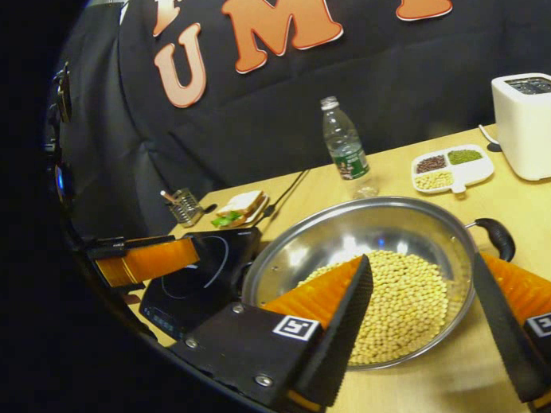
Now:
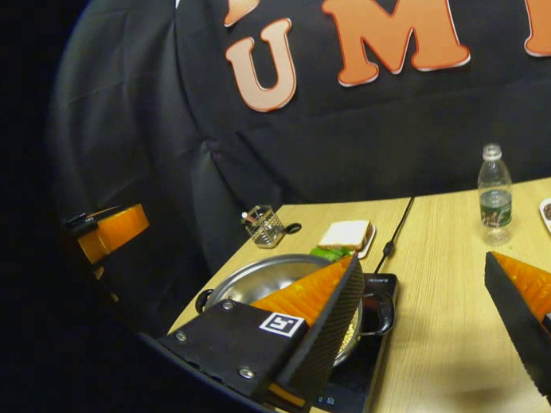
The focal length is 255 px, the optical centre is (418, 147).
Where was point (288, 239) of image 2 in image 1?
[205, 217]
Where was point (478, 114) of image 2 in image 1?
[356, 84]
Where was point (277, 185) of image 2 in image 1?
[207, 176]
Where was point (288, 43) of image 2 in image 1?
[198, 43]
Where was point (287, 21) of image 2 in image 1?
[197, 25]
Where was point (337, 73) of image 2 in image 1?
[234, 63]
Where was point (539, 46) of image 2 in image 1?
[411, 12]
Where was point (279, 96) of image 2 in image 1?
[194, 91]
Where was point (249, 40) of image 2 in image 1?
[170, 45]
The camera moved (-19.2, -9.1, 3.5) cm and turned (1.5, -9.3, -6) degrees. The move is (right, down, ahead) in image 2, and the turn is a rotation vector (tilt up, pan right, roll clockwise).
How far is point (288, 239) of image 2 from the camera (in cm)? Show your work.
Match in image 1: (205, 217)
Lens distortion: too large to triangulate
Depth ≈ 55.2 cm
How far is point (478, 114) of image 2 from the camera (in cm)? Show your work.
Match in image 1: (356, 84)
Lens distortion: too large to triangulate
Depth ≈ 64.4 cm
